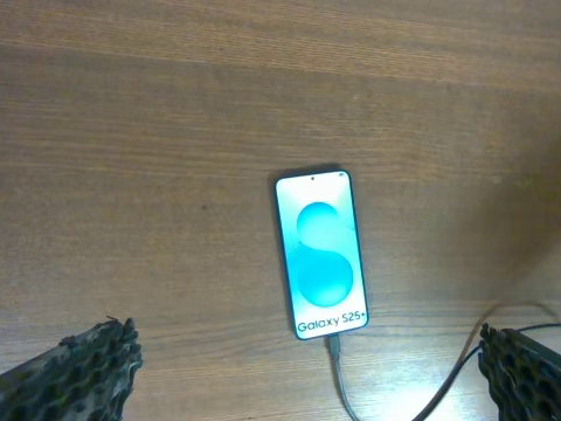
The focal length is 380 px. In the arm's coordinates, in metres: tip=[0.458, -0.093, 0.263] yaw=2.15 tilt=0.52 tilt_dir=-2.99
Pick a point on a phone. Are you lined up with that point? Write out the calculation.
Phone: at (312, 194)
Going straight down, the gripper lands at: (248, 251)
Error right in the picture ≈ 0.059 m
Error up in the picture ≈ 0.053 m
Picture right, in the arm's axes = (cos(yaw), sin(yaw)) = (cos(2.15), sin(2.15)) = (-0.547, 0.837)
Picture up, in the arm's axes = (-sin(yaw), cos(yaw)) = (-0.837, -0.547)
Move = error right · picture right + error up · picture up = 0.059 · (-0.547, 0.837) + 0.053 · (-0.837, -0.547) = (-0.077, 0.020) m
Target = tip + move = (0.458, -0.093) + (-0.077, 0.020) = (0.381, -0.073) m
Length of the move = √((-0.077)² + 0.020²) = 0.080 m
Lined up (within 0.02 m)? 0.080 ≥ 0.02, so no
